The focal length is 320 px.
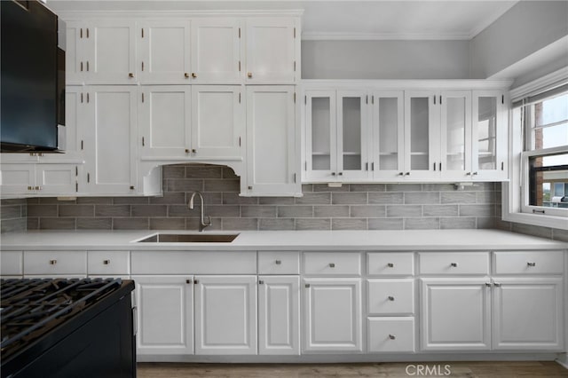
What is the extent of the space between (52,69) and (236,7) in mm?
1996

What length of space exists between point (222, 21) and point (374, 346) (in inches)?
107

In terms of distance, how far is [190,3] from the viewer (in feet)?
8.00

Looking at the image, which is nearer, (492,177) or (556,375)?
(556,375)

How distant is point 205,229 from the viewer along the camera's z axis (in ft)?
9.57

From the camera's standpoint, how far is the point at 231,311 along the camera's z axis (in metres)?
2.28

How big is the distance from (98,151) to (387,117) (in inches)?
94.6

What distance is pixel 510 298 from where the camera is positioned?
7.50 feet

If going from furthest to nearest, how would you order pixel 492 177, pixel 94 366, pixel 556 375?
pixel 492 177 > pixel 556 375 > pixel 94 366

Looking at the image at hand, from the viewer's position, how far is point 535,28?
7.34 feet

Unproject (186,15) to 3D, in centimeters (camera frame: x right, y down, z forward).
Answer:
(-77, -138, 253)

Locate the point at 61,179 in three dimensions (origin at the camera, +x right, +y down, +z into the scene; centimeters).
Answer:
(-179, -7, 256)

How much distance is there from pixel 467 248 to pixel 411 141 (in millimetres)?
960

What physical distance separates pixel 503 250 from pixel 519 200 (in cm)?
78

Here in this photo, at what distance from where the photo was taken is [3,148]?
0.73 m

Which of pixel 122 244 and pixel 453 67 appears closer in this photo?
pixel 122 244

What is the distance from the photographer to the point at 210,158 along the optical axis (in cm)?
255

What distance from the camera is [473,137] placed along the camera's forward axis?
2.70 meters

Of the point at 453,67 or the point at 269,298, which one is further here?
the point at 453,67

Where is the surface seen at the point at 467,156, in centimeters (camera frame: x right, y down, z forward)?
(156, -28, 270)

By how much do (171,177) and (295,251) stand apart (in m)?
1.39

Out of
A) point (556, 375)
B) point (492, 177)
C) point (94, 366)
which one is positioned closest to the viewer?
point (94, 366)

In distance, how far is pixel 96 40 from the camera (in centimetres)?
254
